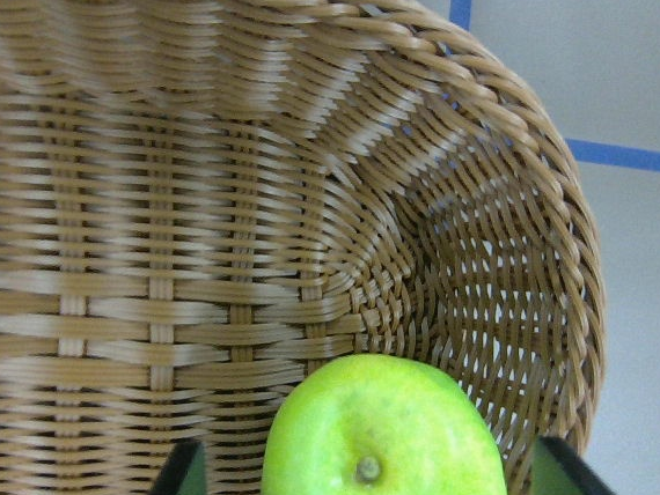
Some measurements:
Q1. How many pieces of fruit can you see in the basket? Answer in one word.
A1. One

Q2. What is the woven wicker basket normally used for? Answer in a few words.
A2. Holding or carrying things

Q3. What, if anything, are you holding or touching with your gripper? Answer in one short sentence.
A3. I don't appear to be holding or touching anything, as my fingers are open on either side of the green apple.

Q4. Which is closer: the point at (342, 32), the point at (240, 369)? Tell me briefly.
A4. The point at (342, 32), it seems.

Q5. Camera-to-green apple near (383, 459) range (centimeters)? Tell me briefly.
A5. Looks like 17.6 cm.

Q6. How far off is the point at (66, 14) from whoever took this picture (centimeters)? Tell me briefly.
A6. Roughly 15.9 cm.

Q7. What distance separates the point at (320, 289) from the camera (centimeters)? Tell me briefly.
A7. Roughly 22.5 cm.

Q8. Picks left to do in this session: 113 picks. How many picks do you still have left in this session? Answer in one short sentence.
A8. I have 113 picks left in this session.

